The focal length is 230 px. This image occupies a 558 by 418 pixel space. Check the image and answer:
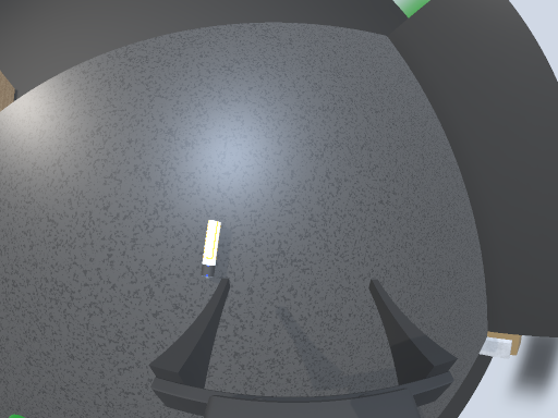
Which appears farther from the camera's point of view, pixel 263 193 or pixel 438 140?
pixel 438 140

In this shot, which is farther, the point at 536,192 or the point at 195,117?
the point at 536,192

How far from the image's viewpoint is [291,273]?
201 millimetres

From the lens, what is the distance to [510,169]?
28.6cm

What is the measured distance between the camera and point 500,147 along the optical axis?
0.290 meters

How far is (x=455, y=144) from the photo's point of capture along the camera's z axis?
1.255ft

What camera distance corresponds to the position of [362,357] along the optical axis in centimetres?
21.7

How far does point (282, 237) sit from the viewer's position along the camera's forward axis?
0.666 ft

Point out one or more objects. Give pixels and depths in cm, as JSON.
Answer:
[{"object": "battery", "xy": [210, 248], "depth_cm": 16.8}]

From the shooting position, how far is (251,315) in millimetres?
181

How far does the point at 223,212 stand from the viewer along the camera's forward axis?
0.187m

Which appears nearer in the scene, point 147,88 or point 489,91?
point 147,88

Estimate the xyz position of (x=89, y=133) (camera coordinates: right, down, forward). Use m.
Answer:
(-0.168, -0.067, 0.148)

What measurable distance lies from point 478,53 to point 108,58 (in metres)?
0.576

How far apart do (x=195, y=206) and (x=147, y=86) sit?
0.423 feet

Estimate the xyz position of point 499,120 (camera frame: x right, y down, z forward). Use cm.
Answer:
(42.1, -16.9, 27.1)

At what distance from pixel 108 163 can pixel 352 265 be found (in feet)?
0.824

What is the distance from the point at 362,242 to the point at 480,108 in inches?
15.25
